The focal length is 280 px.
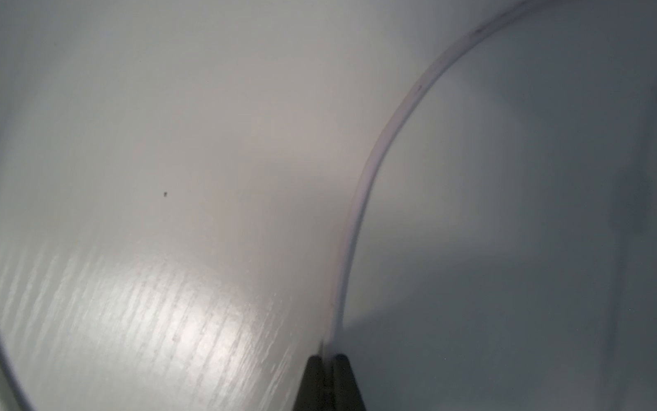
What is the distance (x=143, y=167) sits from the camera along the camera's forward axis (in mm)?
94

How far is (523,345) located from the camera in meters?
0.097

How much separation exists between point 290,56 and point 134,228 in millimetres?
77

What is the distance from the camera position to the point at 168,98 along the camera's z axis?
0.308ft

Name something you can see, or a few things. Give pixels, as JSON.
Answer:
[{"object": "cable", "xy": [367, 183]}]

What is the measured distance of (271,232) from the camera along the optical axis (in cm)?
9.6

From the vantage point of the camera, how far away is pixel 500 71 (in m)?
0.096

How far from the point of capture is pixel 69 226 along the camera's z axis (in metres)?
0.094

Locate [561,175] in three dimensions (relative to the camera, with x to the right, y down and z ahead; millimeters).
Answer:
(78, -9, 96)

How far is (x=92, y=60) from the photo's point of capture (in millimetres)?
93

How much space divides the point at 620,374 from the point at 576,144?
75 mm

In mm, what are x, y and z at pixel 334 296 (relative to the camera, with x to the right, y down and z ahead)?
(2, 29, 96)

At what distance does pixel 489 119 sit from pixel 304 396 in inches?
3.87

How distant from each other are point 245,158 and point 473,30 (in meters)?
0.087

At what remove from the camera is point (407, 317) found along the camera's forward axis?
0.316 ft
